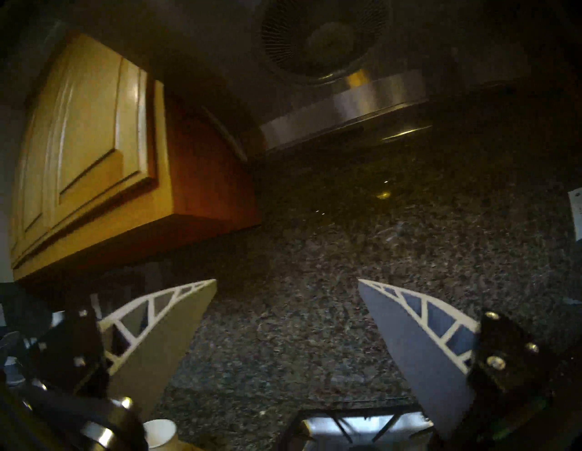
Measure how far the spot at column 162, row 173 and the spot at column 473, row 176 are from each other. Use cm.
Around 56.7 cm.
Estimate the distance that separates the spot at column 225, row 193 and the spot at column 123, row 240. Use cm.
Looks like 22.1 cm.
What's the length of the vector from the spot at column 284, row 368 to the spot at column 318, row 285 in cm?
About 23.3 cm.
